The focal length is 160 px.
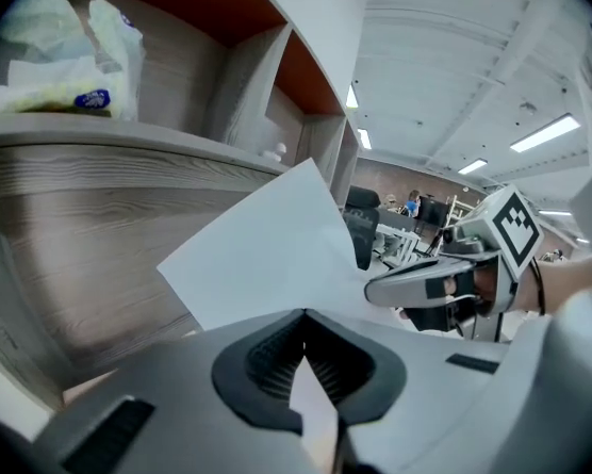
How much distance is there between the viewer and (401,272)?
161mm

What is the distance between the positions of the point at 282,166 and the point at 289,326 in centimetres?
22.5

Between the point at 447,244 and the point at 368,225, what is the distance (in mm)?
1203

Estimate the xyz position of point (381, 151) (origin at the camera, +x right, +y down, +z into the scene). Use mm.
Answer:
(2762, -2772, 4415)

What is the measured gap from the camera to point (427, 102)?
63.41 inches

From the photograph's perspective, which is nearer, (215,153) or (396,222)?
(215,153)

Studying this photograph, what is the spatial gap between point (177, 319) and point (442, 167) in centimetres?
609.8

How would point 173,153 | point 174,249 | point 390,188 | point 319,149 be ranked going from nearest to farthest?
point 173,153 → point 174,249 → point 319,149 → point 390,188

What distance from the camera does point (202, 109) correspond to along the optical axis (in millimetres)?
205

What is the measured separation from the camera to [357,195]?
121.9cm

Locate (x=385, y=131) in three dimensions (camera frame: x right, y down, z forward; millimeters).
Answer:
(2205, -2617, 3183)

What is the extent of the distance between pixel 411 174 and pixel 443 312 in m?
5.80

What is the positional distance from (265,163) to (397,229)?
2658mm

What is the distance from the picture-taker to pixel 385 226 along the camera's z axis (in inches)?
92.31

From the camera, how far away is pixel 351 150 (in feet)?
2.03

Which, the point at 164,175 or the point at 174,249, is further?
the point at 174,249

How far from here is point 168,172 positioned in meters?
0.20

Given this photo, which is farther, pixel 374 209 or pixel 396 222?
pixel 396 222

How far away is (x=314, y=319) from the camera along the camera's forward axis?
3.89 inches

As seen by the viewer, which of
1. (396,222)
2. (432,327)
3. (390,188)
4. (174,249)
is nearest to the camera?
(432,327)

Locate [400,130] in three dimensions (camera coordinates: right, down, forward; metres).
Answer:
(2.401, -2.466, 2.848)

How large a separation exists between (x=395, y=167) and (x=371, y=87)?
3314 millimetres

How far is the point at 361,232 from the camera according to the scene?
1.26 meters
